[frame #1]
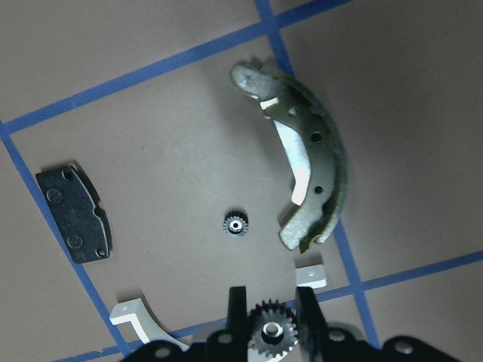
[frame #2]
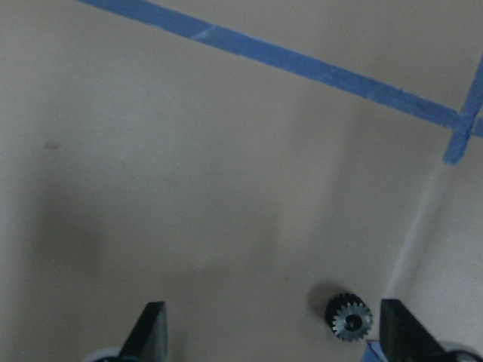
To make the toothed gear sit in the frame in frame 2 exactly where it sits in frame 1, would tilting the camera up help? no
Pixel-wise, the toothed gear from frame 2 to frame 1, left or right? left
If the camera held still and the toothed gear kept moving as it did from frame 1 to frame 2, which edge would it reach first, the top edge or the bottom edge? the bottom edge
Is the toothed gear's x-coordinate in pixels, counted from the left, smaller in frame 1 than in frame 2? yes
